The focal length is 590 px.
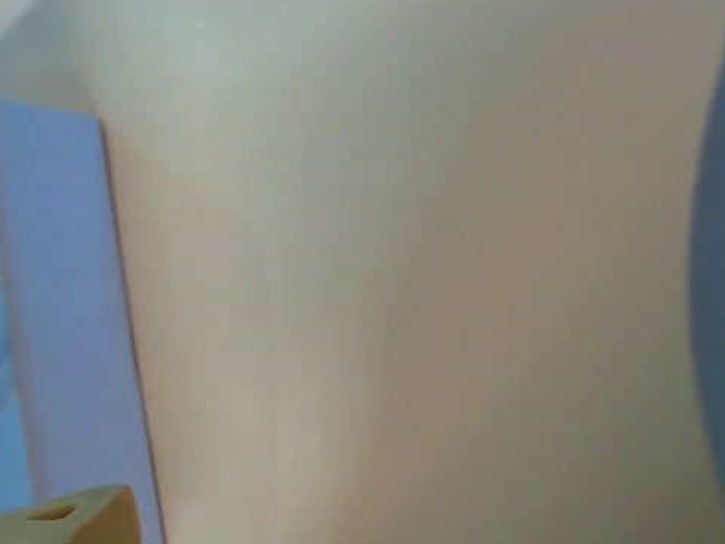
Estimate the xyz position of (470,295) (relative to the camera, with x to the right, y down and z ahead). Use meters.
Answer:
(0.022, 0.005, 0.119)

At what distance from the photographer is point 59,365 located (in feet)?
0.553

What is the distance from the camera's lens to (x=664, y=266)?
0.099m

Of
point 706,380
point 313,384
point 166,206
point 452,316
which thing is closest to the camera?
point 706,380

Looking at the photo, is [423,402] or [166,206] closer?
[423,402]

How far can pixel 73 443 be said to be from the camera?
16.7 centimetres

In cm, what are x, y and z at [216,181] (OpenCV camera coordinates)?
(-4.0, -2.5, 16.2)

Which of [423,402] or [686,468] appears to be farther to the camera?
[423,402]

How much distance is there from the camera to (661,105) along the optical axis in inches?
3.88

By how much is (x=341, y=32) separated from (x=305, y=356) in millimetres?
77

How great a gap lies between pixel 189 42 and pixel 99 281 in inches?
3.08

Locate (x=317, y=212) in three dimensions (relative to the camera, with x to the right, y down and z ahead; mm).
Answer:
(-11, -14, 142)

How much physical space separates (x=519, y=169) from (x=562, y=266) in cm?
2.0

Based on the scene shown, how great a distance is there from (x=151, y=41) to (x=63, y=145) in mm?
43

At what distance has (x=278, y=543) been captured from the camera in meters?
0.153

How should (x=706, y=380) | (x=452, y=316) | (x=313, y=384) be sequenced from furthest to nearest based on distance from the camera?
(x=313, y=384) → (x=452, y=316) → (x=706, y=380)

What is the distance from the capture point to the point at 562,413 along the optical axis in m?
0.109

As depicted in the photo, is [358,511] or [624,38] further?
[358,511]

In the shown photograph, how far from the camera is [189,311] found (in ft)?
0.561

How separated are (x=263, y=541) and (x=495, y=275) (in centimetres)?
9.9

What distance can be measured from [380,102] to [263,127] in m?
0.036

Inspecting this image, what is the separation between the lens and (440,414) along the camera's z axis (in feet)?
0.406

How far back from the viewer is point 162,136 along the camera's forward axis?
175 mm
